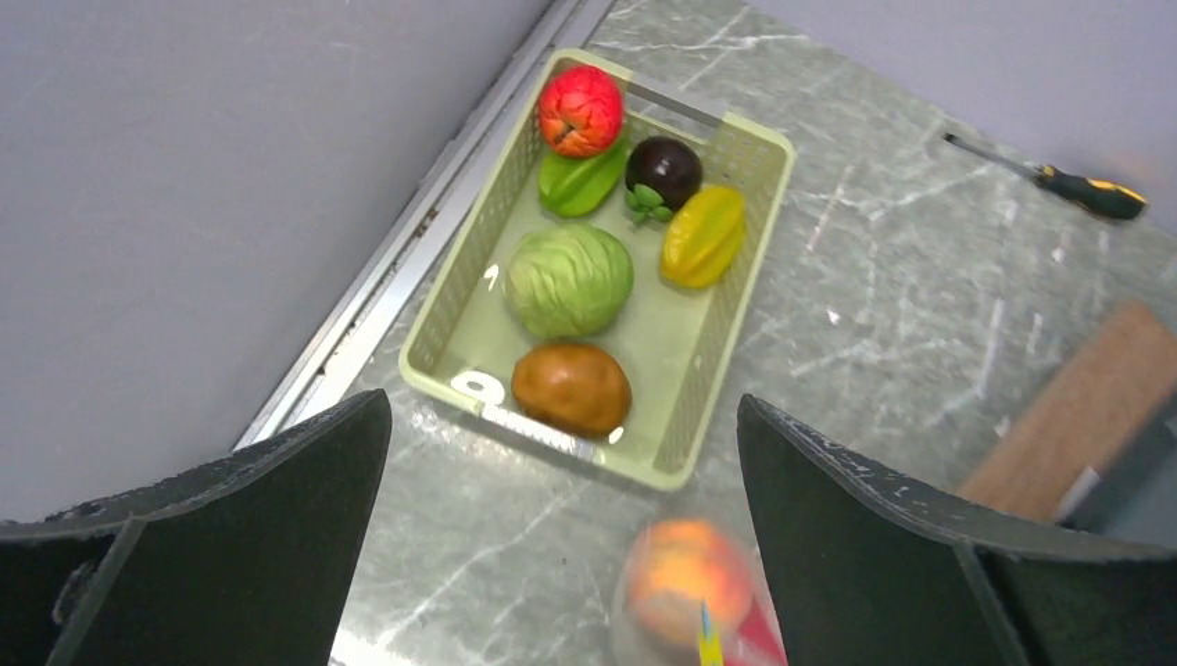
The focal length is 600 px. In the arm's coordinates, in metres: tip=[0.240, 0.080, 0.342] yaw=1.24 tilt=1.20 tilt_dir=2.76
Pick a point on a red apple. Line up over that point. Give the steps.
Red apple: at (582, 107)
Where the gripper would land: (518, 487)
Error right in the image ≈ 0.030 m
Error up in the image ≈ 0.268 m
Image right, in the arm's axes = (cos(yaw), sin(yaw)) = (cos(1.24), sin(1.24)) = (0.325, 0.946)
Image up, in the arm's axes = (-sin(yaw), cos(yaw)) = (-0.946, 0.325)
Move = error right × image right + error up × image up = 0.030 × (0.325, 0.946) + 0.268 × (-0.946, 0.325) = (-0.244, 0.115) m
Goal = tip + move = (0.240, 0.080) + (-0.244, 0.115) = (-0.004, 0.195) m
Distance to move = √((-0.244)² + 0.115²) = 0.270 m
Lined up already (within 0.02 m)? 0.270 ≥ 0.02, so no
